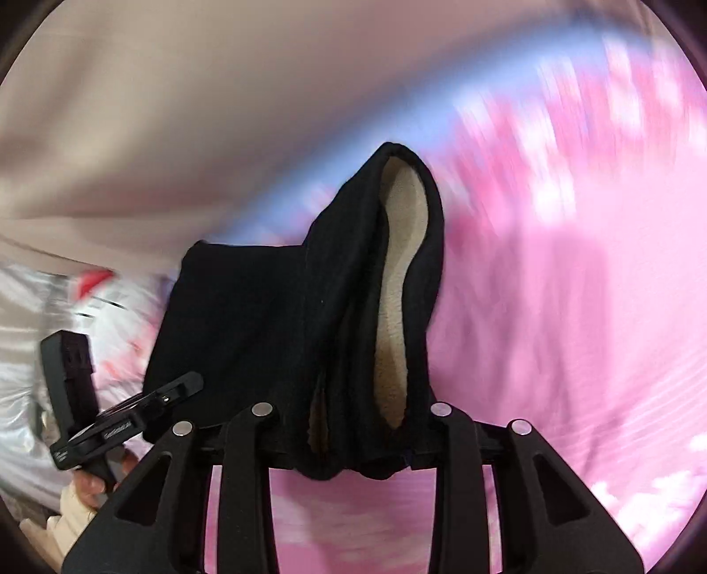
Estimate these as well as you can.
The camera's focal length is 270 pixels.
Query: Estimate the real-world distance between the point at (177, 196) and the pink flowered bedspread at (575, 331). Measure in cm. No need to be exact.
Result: 46 cm
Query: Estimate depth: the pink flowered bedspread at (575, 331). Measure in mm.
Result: 115 mm
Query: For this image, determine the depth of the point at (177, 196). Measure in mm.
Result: 320 mm
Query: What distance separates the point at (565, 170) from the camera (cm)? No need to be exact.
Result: 14 cm
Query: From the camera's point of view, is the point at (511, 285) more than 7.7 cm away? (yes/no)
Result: yes
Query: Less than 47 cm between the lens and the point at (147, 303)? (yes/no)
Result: no
